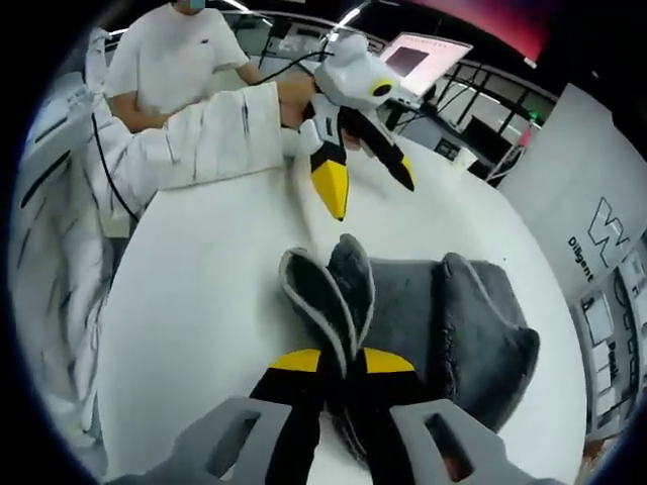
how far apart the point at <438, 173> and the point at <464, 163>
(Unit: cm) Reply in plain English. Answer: The segment joining the point at <438, 173> and the point at <464, 163> has a length of 23.9 cm.
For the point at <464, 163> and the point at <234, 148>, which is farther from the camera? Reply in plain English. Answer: Comparing how far the point at <464, 163> and the point at <234, 148> are from the camera, the farther is the point at <464, 163>.
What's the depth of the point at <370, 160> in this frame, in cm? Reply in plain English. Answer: The depth of the point at <370, 160> is 37.2 cm.
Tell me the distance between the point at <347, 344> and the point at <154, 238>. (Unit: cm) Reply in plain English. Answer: A string stretched from the point at <347, 344> to the point at <154, 238> would measure 18.4 cm.
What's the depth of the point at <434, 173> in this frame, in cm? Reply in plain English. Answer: Looking through the camera, the point at <434, 173> is about 47.7 cm away.
